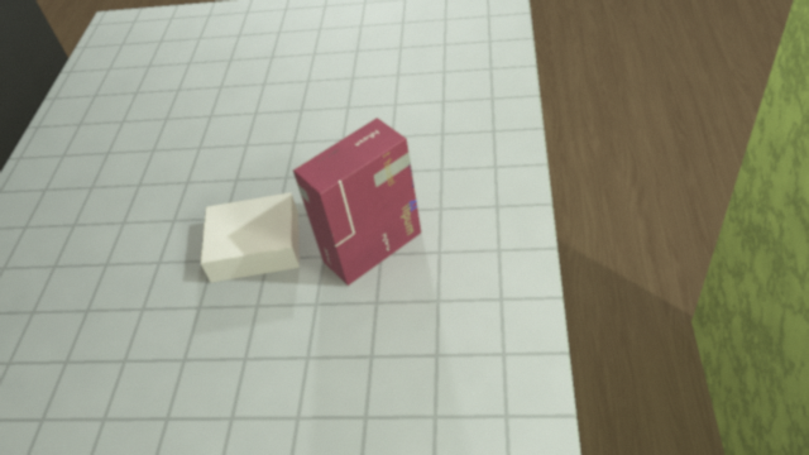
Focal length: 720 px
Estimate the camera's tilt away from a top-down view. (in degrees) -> 42°
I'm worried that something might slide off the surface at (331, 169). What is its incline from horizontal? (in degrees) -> 0°
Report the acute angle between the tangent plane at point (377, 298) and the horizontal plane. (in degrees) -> 0°
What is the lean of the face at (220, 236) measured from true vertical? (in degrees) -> 90°
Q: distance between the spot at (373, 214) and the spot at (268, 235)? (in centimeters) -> 10.6 centimetres
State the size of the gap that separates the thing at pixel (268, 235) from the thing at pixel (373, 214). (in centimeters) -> 2.1 centimetres
